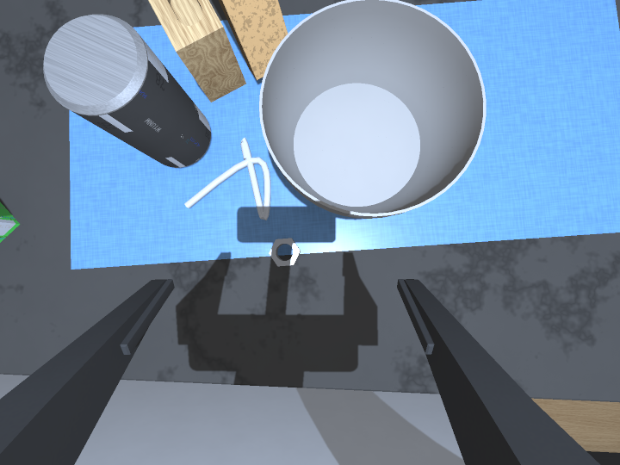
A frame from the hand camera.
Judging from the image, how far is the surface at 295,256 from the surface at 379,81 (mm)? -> 188 millimetres
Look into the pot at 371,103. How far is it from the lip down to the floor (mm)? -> 78 millimetres
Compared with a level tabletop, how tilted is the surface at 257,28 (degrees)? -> 61 deg
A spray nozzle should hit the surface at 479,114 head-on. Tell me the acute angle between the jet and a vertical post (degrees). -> 87 deg
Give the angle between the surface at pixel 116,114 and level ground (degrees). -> 89 deg
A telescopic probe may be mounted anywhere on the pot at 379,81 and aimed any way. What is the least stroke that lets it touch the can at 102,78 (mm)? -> 65 millimetres
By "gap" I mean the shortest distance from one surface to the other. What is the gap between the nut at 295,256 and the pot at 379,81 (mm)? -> 43 millimetres
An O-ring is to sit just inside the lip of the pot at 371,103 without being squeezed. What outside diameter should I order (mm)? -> 158 millimetres
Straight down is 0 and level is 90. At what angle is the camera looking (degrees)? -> 4 deg
